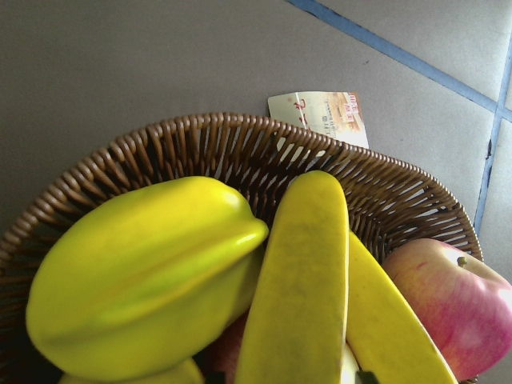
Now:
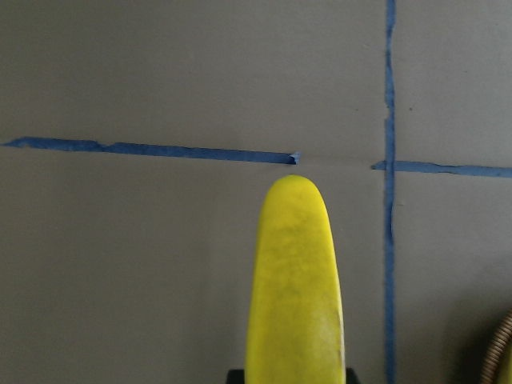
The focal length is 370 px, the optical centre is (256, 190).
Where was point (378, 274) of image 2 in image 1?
out of view
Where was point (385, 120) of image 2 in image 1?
out of view
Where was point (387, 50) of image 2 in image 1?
out of view
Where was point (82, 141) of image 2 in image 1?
out of view
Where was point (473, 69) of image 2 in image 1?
out of view
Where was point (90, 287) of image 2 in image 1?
out of view
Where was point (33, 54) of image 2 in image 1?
out of view
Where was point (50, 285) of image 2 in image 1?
out of view
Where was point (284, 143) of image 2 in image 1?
out of view
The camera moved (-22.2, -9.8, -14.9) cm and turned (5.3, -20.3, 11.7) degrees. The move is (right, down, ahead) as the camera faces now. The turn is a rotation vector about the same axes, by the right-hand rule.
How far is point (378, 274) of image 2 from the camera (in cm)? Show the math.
In image 1: out of view, so can't triangulate
Depth by eye ≈ 34.8 cm
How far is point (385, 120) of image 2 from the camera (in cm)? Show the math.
In image 1: out of view, so can't triangulate
Depth by eye ≈ 36.2 cm
